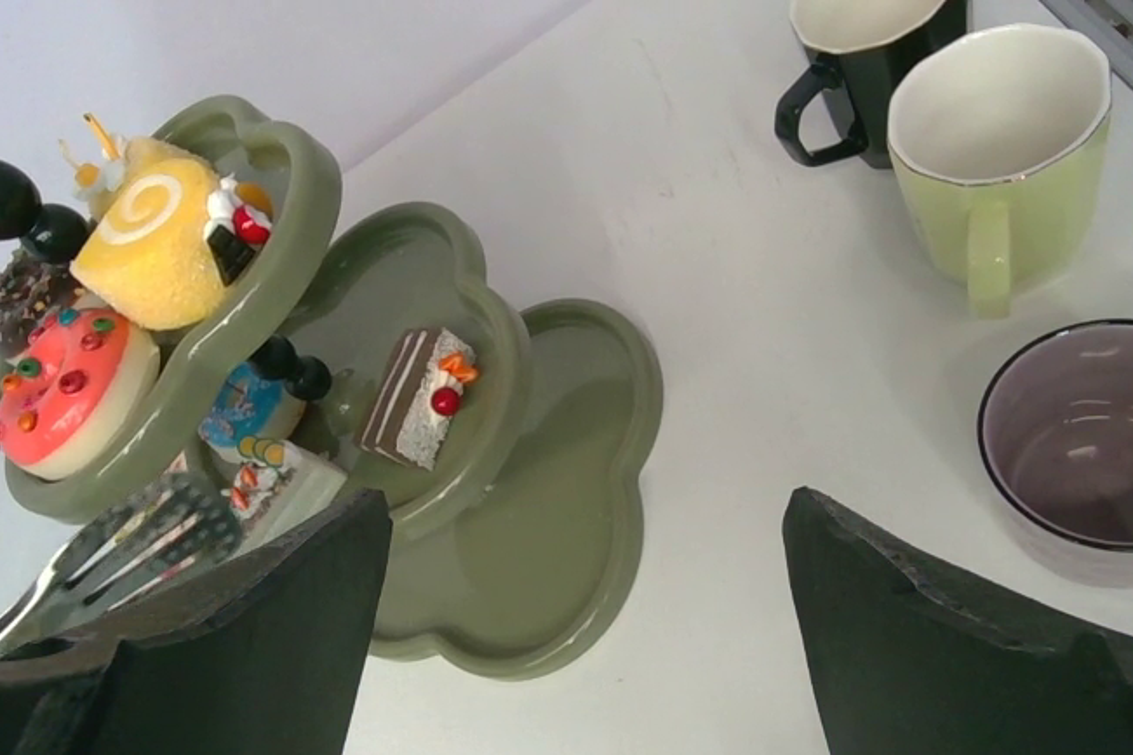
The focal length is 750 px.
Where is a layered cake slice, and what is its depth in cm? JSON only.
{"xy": [415, 397], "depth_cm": 34.1}
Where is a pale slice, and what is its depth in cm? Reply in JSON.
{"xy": [277, 479], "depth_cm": 36.1}
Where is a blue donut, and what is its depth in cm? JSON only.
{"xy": [242, 406], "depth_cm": 36.5}
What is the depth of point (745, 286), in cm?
46.7
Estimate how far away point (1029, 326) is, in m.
0.375
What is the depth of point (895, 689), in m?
0.096
